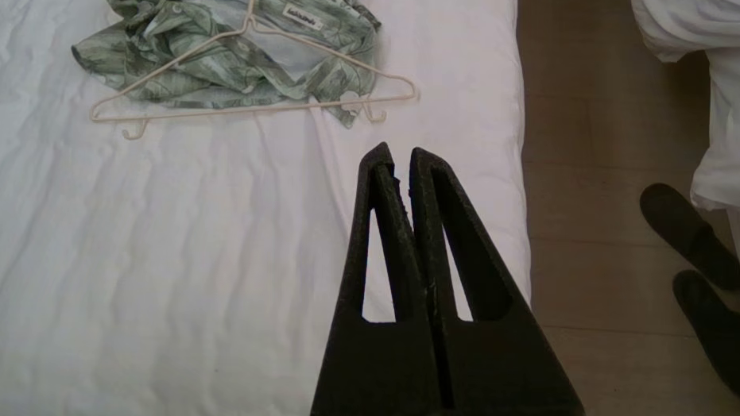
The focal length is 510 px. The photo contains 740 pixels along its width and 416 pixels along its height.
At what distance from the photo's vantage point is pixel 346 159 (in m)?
0.598

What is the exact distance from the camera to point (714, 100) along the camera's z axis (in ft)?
3.181

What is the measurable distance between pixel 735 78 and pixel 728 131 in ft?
0.796

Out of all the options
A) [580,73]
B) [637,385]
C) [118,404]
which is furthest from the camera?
[580,73]

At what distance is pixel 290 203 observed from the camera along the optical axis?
0.580 metres

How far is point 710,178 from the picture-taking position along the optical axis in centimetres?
76.1

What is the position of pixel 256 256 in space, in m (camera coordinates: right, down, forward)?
(-0.124, 0.053, 0.557)

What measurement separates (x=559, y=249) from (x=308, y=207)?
77.6 centimetres

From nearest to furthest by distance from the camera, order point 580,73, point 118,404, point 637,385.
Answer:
point 118,404, point 637,385, point 580,73

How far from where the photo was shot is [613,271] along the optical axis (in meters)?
1.144

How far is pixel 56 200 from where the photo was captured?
58.6 cm

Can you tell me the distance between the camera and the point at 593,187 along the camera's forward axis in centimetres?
122.1

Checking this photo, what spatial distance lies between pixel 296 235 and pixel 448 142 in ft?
0.691

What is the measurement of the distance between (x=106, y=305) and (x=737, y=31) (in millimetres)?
1022

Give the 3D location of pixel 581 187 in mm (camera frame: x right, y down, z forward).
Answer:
(507, -50, 1221)

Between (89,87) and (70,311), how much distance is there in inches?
11.52

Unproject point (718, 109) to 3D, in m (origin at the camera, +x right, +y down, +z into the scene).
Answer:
(0.660, -0.188, 0.951)

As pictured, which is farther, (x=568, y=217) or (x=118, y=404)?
(x=568, y=217)

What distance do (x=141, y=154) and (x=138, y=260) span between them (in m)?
0.135

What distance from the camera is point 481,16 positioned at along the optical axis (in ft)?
2.280

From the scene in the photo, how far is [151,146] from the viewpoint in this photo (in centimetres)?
61.4

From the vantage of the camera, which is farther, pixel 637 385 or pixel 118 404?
pixel 637 385

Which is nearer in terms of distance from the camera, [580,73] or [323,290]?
[323,290]
